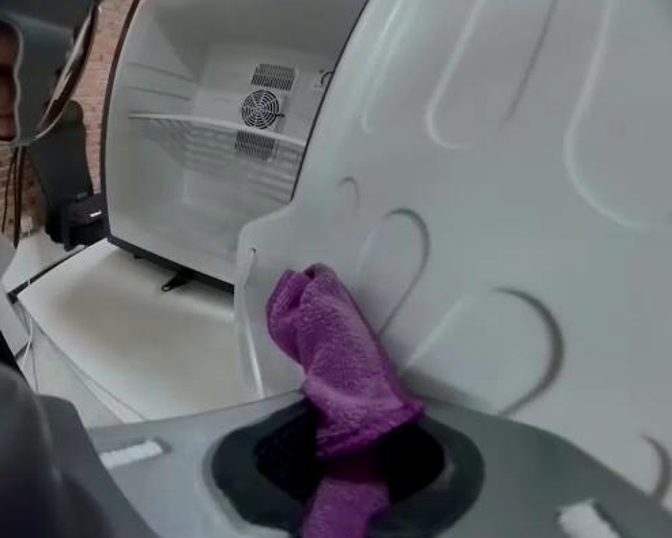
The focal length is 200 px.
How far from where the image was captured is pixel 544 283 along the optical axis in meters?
0.04

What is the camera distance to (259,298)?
0.17 meters

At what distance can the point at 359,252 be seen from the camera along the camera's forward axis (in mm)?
114

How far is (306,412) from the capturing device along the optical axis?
7.5 centimetres

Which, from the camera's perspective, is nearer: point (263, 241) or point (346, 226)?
point (346, 226)

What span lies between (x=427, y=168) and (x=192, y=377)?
297 millimetres

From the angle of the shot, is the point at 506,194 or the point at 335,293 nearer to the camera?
the point at 506,194

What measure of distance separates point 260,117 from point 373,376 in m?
0.47

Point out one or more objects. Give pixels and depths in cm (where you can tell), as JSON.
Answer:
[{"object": "clear door rail", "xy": [250, 335]}, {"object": "fridge cabinet", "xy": [181, 203], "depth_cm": 44.3}, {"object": "purple cloth", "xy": [333, 352], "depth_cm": 9.1}]

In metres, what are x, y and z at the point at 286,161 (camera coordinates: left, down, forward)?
(0.103, -0.222, 0.405)

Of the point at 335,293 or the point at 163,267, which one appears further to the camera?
the point at 163,267

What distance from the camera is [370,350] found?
89 mm

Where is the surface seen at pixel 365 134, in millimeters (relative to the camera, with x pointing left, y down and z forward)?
(-17, -84, 117)

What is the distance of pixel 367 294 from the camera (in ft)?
0.34

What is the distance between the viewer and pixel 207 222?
415 millimetres

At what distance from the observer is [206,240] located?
0.36 metres

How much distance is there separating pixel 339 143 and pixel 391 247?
0.298 ft

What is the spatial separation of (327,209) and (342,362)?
4.16 inches
